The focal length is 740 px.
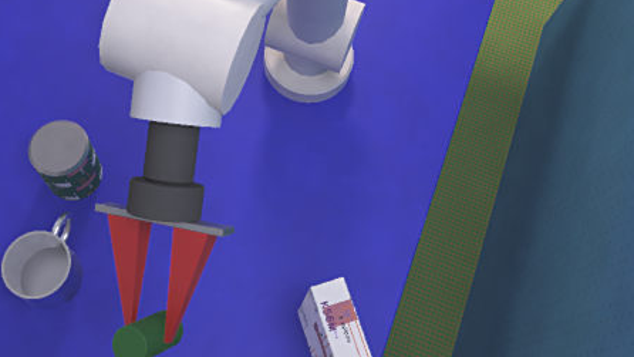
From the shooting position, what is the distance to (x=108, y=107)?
1025mm

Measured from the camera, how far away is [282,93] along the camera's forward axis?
3.444 feet

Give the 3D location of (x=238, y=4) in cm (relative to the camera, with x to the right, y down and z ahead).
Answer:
(-6.1, -13.5, 56.4)

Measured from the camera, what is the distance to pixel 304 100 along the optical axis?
104.6 centimetres

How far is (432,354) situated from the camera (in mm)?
1602

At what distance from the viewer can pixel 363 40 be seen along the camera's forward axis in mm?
1100

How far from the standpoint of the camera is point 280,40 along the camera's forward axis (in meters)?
0.945

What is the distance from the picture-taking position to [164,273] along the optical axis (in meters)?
0.961

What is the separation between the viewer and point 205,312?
95.1cm

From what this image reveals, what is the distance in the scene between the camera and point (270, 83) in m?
1.057
